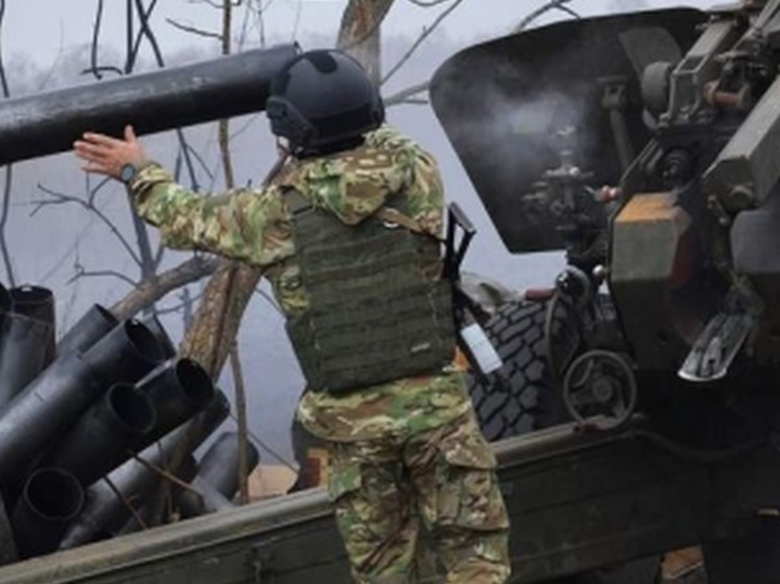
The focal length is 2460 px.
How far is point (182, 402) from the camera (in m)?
6.688
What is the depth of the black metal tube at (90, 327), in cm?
725.8
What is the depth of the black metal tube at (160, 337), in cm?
719.5
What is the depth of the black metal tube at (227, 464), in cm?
831.2
